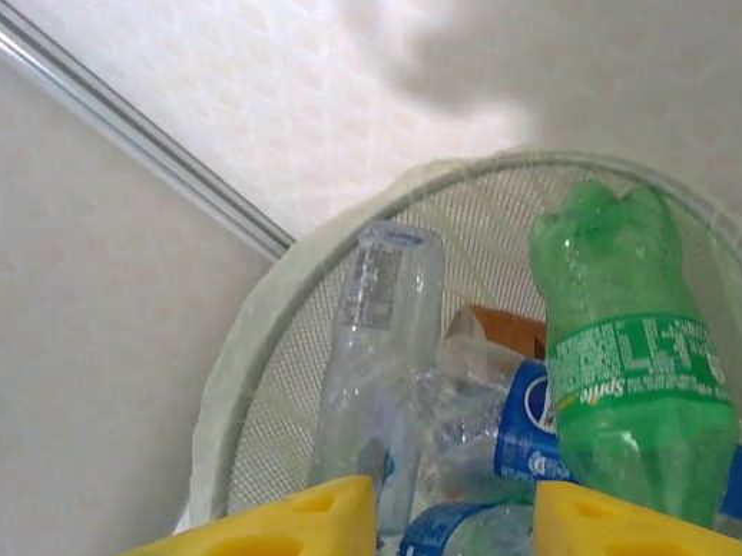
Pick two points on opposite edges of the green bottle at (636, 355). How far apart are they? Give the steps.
Real size ≈ 5.7 cm
Opposite edges: (547, 372), (709, 342)
Size in the image = sqrt((709 - 547)^2 + (372 - 342)^2) = 165 px
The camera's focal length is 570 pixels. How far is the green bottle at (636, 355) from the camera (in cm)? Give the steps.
Depth = focal length * real size / size in the image = 570 * 5.7 / 165 = 19.7 cm
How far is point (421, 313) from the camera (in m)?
0.290
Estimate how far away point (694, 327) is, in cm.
19.3
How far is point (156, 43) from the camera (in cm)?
54.7
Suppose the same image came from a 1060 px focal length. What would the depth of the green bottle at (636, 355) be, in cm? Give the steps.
Depth = focal length * real size / size in the image = 1060 * 5.7 / 165 = 36.6 cm
